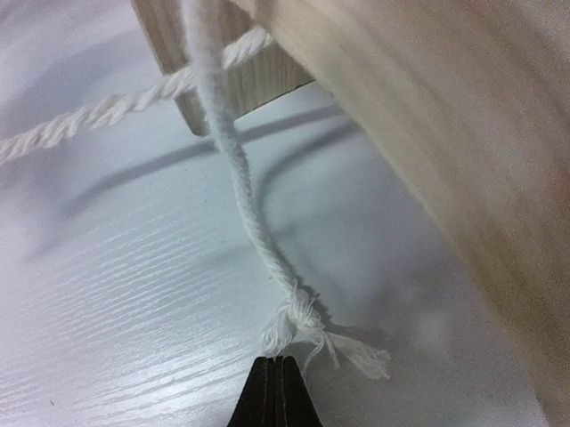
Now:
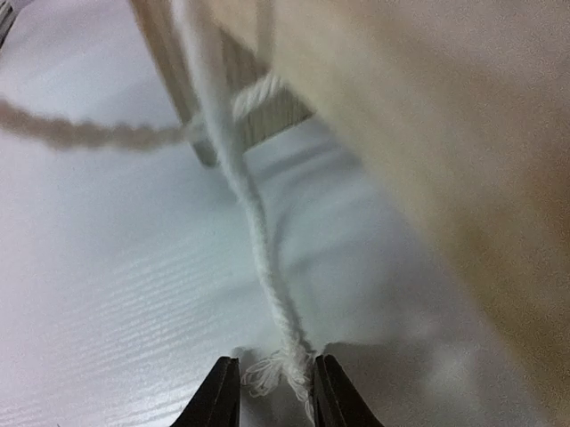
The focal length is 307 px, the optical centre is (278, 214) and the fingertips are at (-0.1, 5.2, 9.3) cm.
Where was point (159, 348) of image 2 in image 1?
[151, 319]
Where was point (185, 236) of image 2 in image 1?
[176, 203]
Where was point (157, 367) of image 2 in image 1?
[149, 339]
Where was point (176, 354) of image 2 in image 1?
[169, 325]
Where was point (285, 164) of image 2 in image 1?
[276, 127]
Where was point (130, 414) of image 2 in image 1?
[122, 387]
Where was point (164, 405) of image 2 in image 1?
[156, 378]
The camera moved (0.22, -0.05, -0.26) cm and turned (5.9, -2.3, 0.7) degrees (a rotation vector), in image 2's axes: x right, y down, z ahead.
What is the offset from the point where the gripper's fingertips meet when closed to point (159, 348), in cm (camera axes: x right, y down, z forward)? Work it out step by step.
Match in image 1: (151, 319)
Lens distortion: too large to triangulate
Estimated depth ~ 9.9 cm
Right of the camera ~ -4.4 cm
Down from the camera ~ 4.9 cm
Offset = (right, down, depth) - fingertips = (-4.4, 4.9, 9.9) - (-0.1, 5.2, 9.3) = (-4.3, -0.3, 0.6) cm
Would closing now pinch that exact spot? maybe
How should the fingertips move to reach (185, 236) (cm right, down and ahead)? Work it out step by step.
Match in image 1: (176, 203)
Lens distortion: small
Without the rotation = (176, 203) rotated by (-5.9, 2.3, -0.7) degrees = (189, 236)
Shift in x = 189 - 185 = 4 px, too small to triangulate
Estimated depth ~ 11.7 cm
Right of the camera ~ -3.7 cm
Down from the camera ~ 0.9 cm
Offset = (right, down, depth) - fingertips = (-3.7, 0.9, 11.7) - (-0.1, 5.2, 9.3) = (-3.6, -4.3, 2.4) cm
Would closing now pinch that exact spot? no
